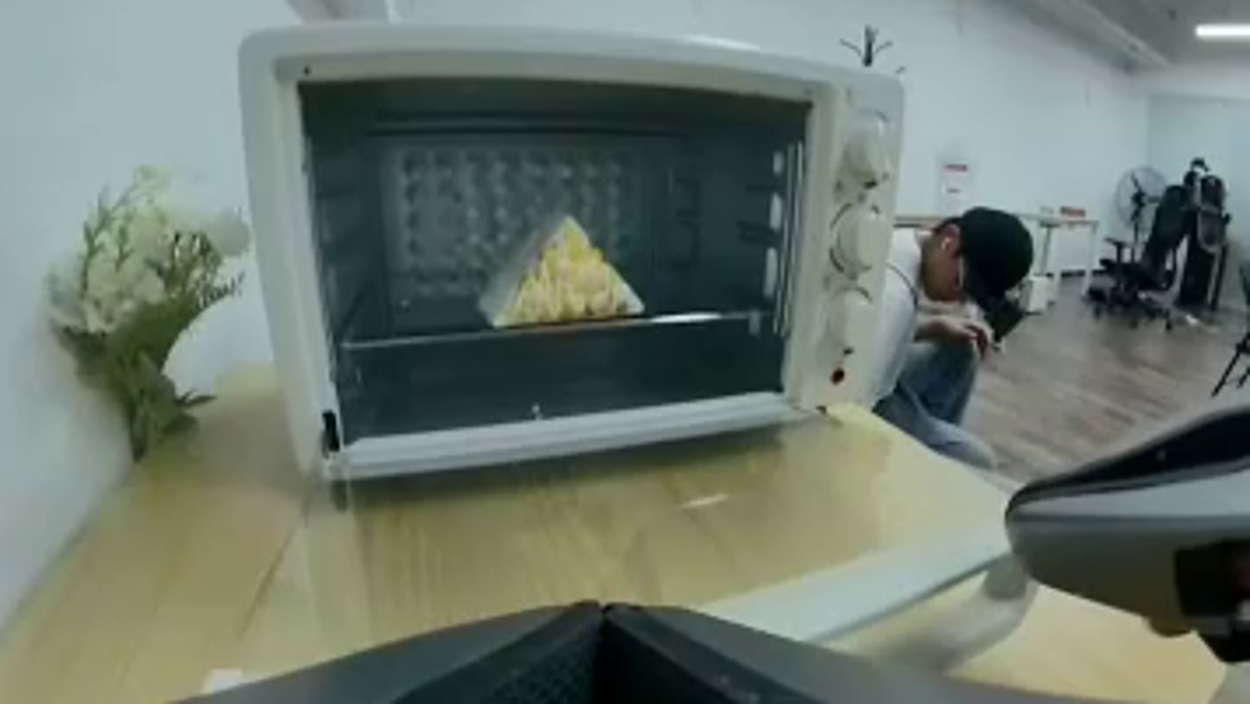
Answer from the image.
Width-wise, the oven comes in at 25.3cm.
